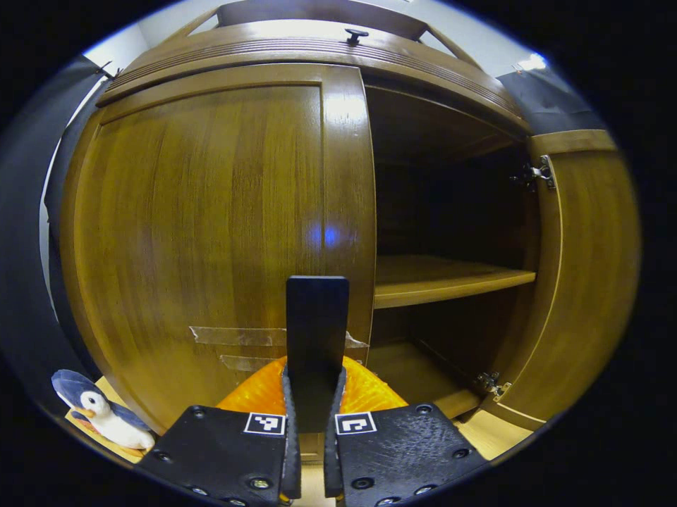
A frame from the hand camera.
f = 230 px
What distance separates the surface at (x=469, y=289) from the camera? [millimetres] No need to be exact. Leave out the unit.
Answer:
177
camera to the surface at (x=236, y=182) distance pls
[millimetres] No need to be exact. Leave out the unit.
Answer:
119
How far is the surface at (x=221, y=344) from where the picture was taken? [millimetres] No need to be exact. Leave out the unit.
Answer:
129
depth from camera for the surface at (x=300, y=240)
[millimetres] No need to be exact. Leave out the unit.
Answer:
131
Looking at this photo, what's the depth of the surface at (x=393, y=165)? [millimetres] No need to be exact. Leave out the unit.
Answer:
475
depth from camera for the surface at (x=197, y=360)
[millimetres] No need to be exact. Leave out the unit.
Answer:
127
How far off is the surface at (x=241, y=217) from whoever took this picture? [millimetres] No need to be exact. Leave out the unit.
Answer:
123
